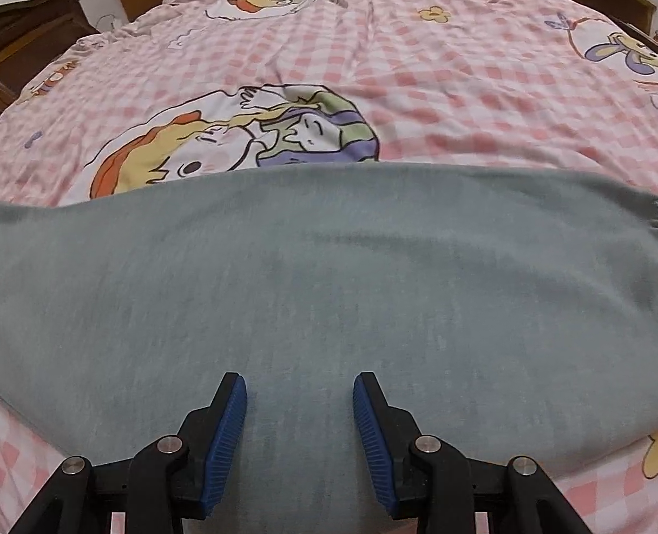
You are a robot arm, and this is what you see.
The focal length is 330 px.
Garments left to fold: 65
Distance of the point at (238, 96) from the lens? Measure in centimeters. Number only.
Answer:
32.4
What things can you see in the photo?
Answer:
There is a plain grey-green cloth, a pink and white checked bed cover with cartoon prints, a black gripper with blue pads, and some dark brown wood at the edges.
Which is closer: the point at (183, 325), the point at (466, 217)?
Answer:
point at (183, 325)
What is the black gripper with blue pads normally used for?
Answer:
It is used for grasping and holding objects.
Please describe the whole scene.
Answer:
A plain grey-green piece of fabric lies across a pink and white checked cover printed with cartoon characters and flowers. Two black gripper fingers with blue pads reach in from the bottom of the view. Some dark brown wood shows in the upper corners.
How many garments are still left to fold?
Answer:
There are 65 garments left to fold.
